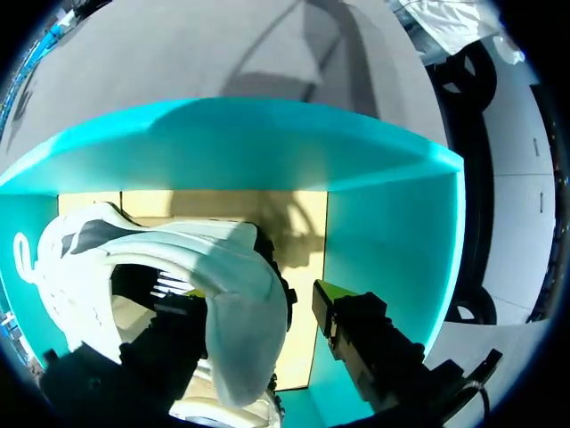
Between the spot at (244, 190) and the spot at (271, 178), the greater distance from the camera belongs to the spot at (244, 190).
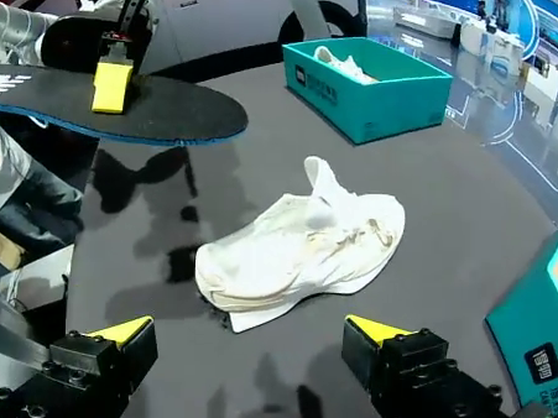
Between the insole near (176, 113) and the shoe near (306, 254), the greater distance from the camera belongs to the shoe.
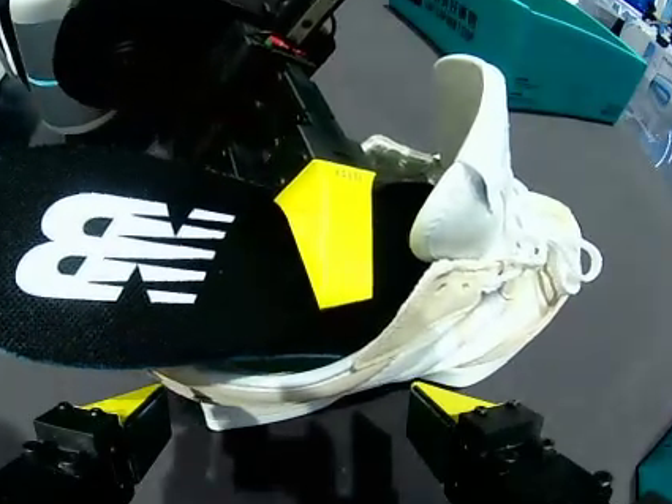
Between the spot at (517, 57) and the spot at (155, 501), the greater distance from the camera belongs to the spot at (517, 57).
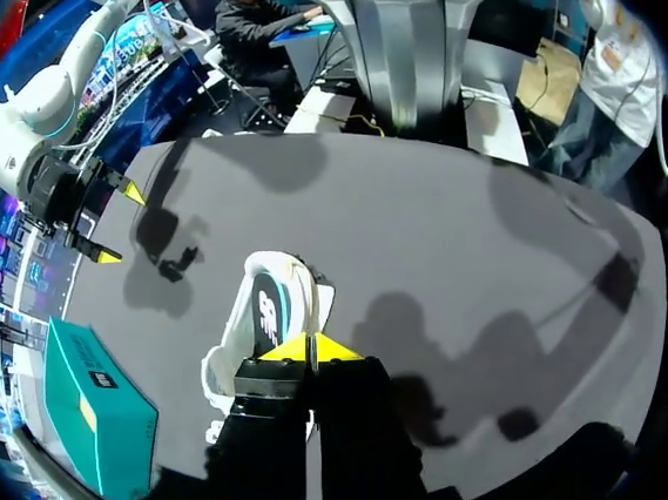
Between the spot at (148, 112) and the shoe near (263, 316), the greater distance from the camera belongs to the spot at (148, 112).
